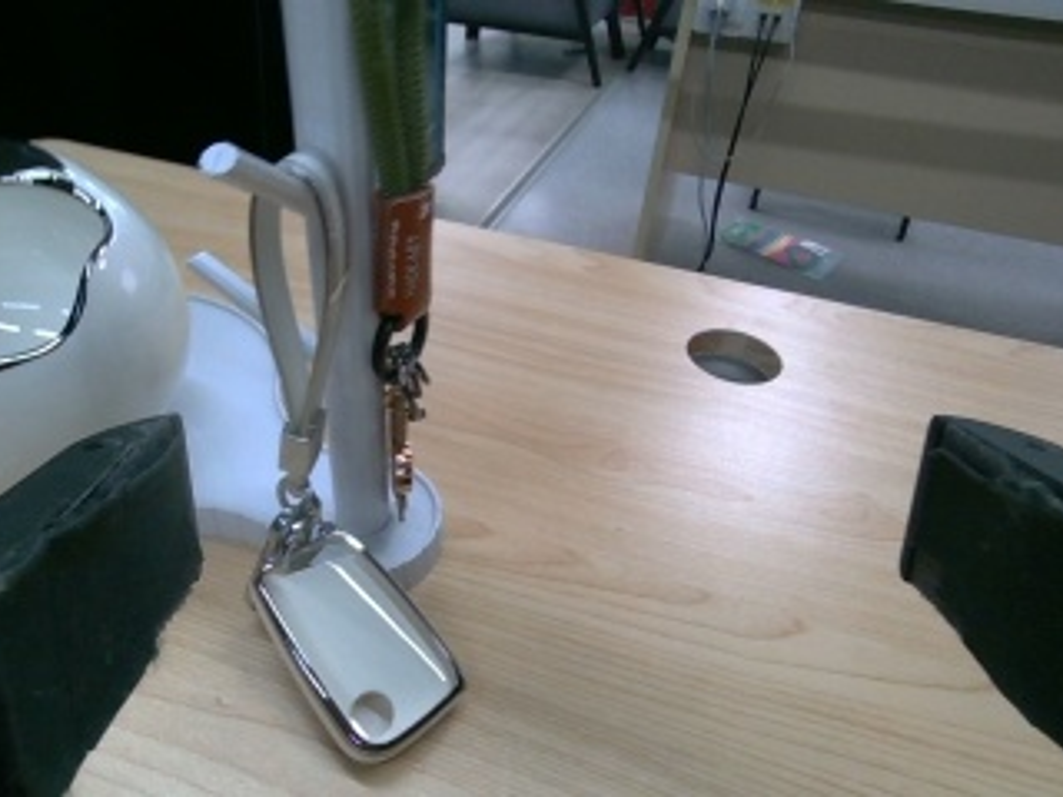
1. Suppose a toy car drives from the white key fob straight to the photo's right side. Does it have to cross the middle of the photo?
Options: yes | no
yes
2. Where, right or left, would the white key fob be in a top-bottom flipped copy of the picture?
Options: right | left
left
